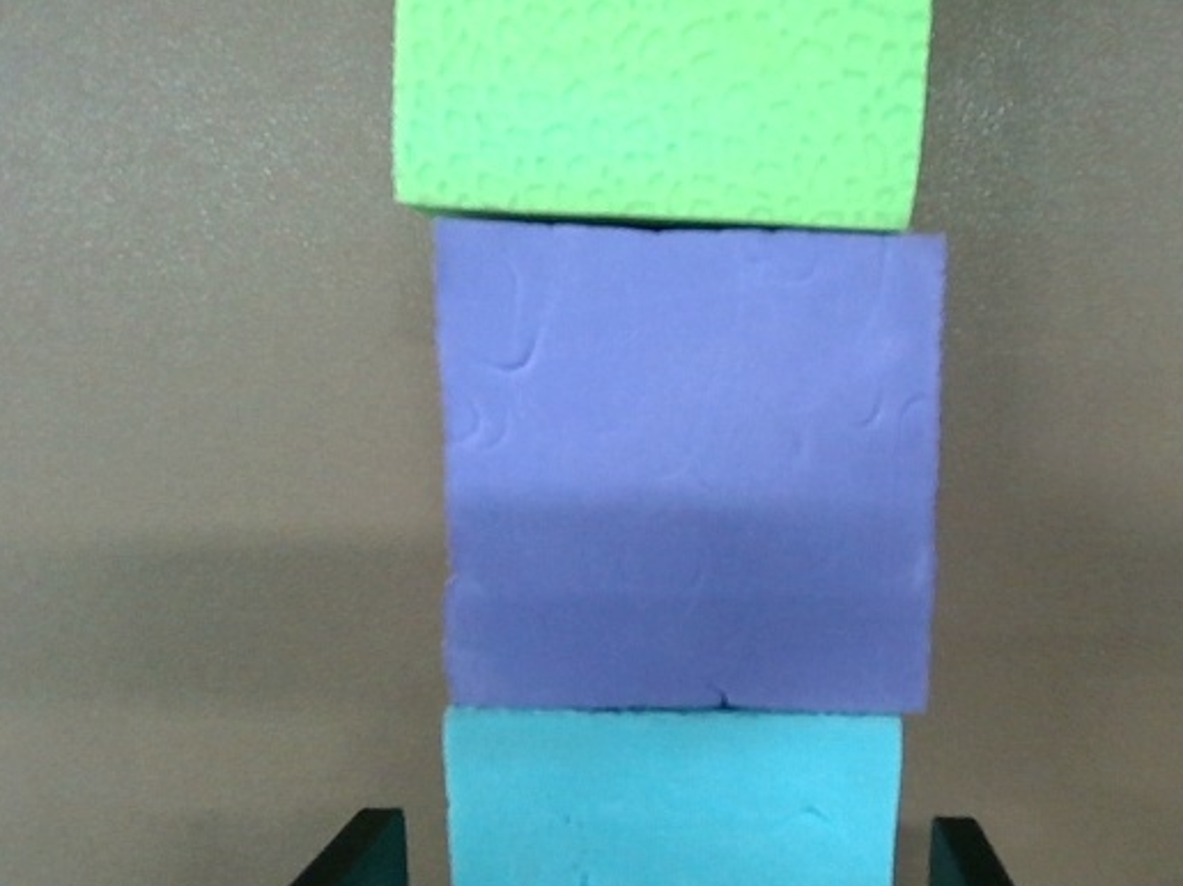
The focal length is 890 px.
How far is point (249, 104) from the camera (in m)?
0.155
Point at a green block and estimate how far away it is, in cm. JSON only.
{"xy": [662, 90], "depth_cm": 10.3}
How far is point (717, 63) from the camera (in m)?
0.103
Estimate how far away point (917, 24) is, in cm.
10.2
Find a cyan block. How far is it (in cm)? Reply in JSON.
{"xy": [667, 871], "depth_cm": 11.9}
